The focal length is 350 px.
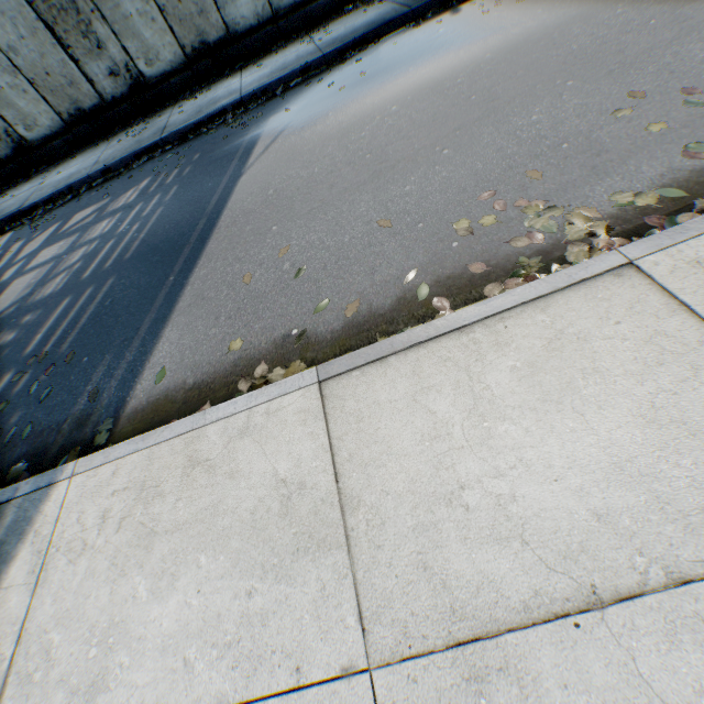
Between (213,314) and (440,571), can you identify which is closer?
(440,571)

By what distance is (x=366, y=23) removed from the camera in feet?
24.1

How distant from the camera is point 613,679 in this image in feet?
3.58

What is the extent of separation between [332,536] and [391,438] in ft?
1.73

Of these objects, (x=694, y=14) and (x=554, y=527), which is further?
(x=694, y=14)

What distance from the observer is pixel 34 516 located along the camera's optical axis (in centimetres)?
229

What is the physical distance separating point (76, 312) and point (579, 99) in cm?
599

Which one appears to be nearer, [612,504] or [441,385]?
[612,504]

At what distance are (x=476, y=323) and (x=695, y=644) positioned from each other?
1461mm

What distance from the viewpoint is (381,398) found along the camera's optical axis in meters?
1.95

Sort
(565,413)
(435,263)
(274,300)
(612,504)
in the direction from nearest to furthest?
(612,504)
(565,413)
(435,263)
(274,300)

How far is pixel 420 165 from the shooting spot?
3.67 metres

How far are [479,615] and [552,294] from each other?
5.27 feet

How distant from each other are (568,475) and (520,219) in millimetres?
2023

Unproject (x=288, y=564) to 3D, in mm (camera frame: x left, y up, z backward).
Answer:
(288, -968, -1601)

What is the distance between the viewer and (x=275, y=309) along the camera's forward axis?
10.0ft

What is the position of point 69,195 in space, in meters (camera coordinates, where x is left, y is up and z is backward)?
(6.31, 3.50, -7.87)

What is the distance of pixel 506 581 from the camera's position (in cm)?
131

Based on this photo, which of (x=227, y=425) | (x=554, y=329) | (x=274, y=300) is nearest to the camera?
(x=554, y=329)

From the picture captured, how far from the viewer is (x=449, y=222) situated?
2967 millimetres

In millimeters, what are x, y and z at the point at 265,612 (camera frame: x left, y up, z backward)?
(373, -1122, -1519)

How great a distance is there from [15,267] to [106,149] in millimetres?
4375

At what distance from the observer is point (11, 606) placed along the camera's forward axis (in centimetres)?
195
